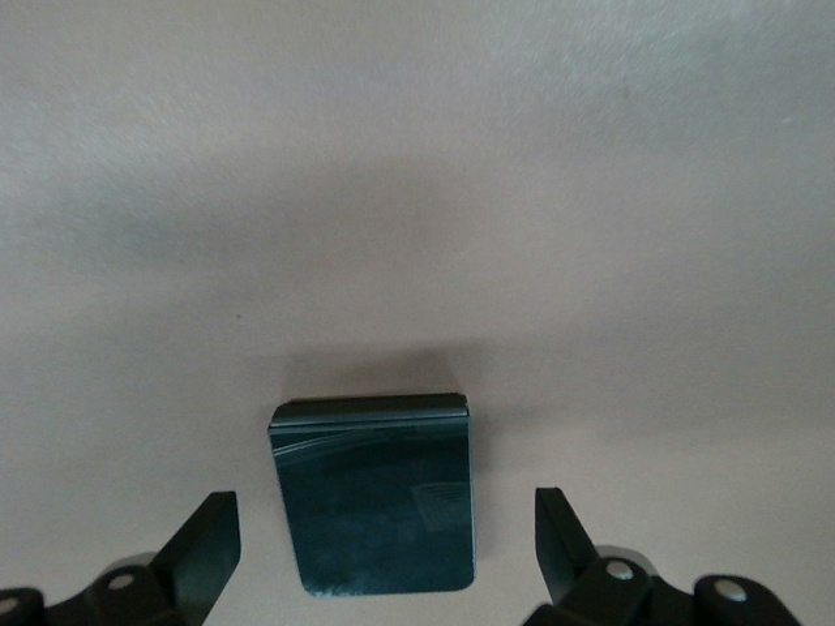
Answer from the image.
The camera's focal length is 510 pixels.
How far is the phone at (377, 493) from where the fingertips are? A rough figure will do.
The distance from the fingertips to the phone at (377, 493) is 2cm.
